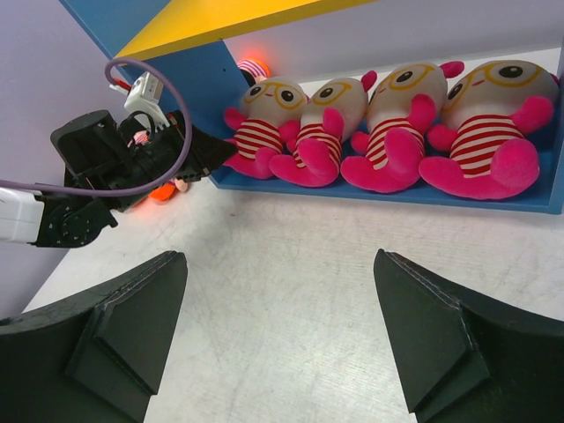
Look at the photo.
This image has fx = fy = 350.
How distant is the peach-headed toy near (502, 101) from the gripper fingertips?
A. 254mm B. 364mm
B. 364mm
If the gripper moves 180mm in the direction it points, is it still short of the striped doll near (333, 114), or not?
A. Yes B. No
A. Yes
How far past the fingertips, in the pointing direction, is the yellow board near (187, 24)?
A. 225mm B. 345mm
B. 345mm
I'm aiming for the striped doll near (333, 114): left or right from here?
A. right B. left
A. right
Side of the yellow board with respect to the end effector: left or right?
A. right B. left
B. left
